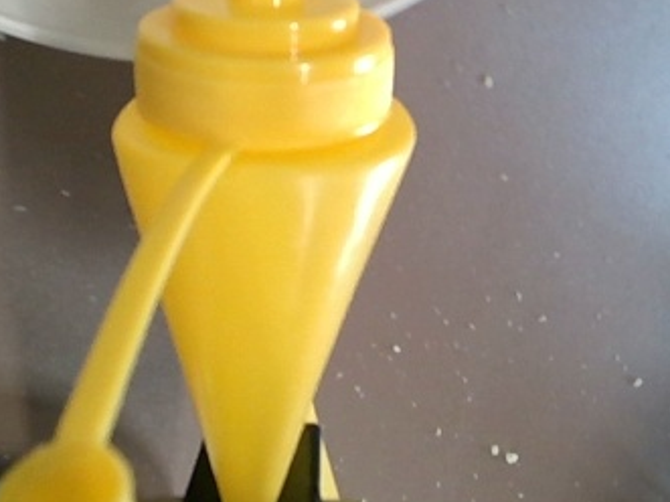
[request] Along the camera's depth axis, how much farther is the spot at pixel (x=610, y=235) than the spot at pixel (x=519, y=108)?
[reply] How much farther the spot at pixel (x=610, y=235) is than the spot at pixel (x=519, y=108) from the camera: 2.6in.
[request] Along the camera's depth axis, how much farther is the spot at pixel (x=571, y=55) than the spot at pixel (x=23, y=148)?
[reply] How much farther the spot at pixel (x=571, y=55) is than the spot at pixel (x=23, y=148) from the camera: 2.4in.
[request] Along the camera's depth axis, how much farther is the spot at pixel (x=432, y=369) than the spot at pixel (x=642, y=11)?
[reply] How much farther the spot at pixel (x=432, y=369) is than the spot at pixel (x=642, y=11) from the camera: 2.8in.
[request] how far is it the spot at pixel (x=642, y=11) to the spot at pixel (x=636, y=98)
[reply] Straight-line distance, the spot at pixel (x=642, y=11) to the spot at pixel (x=636, y=98): 1.4in.
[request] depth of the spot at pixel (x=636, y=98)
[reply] The z-distance from the camera to the spot at pixel (x=636, y=98) is 10.9in.
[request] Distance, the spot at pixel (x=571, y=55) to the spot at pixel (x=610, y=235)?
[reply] The vector from the spot at pixel (x=571, y=55) to the spot at pixel (x=610, y=235) has a length of 3.8in.
